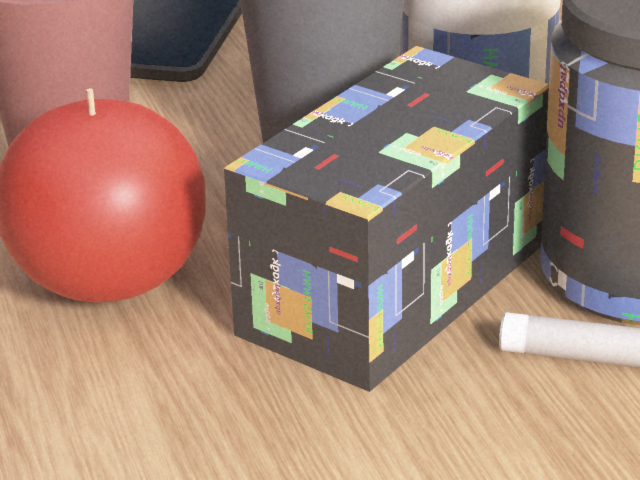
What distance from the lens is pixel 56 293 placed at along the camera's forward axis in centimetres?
68.7

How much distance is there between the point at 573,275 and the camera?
0.675 metres

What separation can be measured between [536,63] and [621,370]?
0.191m

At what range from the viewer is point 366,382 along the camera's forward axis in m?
0.641

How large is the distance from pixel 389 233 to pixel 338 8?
0.131 metres

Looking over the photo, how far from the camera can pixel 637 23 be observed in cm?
62.0

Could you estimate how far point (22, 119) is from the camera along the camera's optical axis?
76.0 centimetres

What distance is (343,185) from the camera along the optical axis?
623 mm

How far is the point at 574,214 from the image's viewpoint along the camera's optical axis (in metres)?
0.662

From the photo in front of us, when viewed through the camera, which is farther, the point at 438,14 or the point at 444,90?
the point at 438,14

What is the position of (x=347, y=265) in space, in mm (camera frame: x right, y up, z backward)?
(10, -9, -620)

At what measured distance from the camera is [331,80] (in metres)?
0.731

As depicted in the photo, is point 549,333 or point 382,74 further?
point 382,74

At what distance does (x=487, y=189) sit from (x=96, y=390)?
0.547ft

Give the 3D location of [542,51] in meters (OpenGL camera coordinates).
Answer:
(0.101, 0.085, -0.792)

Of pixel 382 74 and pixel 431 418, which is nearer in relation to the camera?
pixel 431 418

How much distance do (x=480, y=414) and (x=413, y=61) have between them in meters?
0.157
